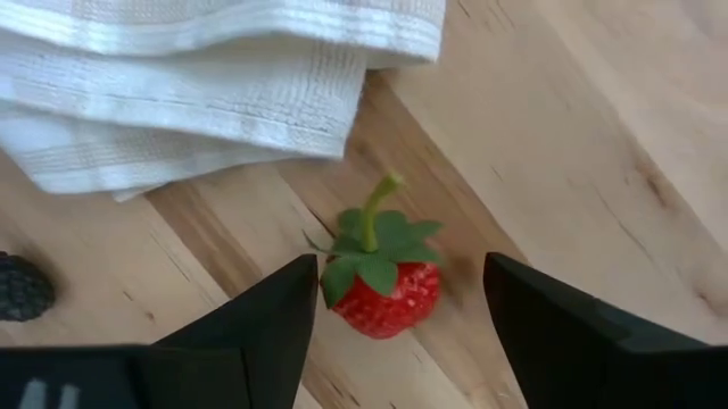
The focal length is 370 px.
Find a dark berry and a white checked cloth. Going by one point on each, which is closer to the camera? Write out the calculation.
Dark berry: pixel (23, 288), depth ≈ 12.7 cm
White checked cloth: pixel (216, 78), depth ≈ 8.6 cm
Compare the depths: 8.6 < 12.7
Closer to the camera: white checked cloth
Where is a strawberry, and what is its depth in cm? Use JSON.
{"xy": [382, 289], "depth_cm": 9.3}
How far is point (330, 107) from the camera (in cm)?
8.9
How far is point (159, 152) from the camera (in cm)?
10.1
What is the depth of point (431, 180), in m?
0.11
